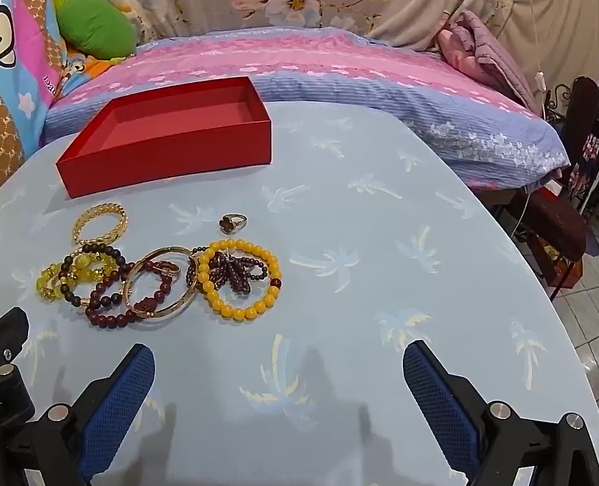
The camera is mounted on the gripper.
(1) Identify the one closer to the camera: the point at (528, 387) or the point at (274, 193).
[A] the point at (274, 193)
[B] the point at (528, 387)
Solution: [B]
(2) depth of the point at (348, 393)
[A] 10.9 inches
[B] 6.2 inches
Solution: [B]
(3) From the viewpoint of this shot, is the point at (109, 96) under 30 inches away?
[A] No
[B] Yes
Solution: [B]
